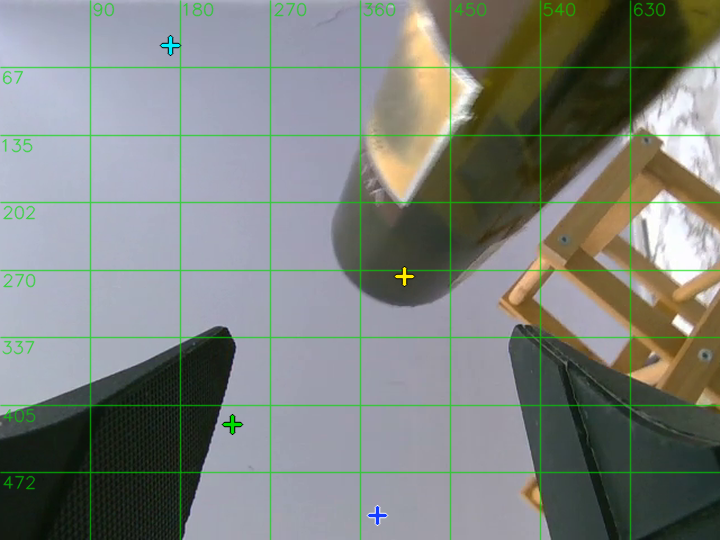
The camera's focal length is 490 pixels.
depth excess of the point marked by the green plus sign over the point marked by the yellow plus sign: 37cm
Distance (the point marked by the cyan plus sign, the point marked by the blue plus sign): 68cm
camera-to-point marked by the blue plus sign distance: 56cm
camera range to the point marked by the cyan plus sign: 70cm
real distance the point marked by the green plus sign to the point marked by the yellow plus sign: 45cm
